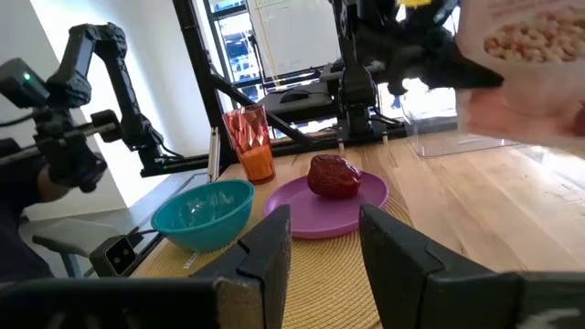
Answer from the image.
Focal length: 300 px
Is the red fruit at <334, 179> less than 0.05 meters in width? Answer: no
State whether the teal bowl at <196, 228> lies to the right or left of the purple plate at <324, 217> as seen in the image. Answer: left
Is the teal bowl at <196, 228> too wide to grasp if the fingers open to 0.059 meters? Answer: yes
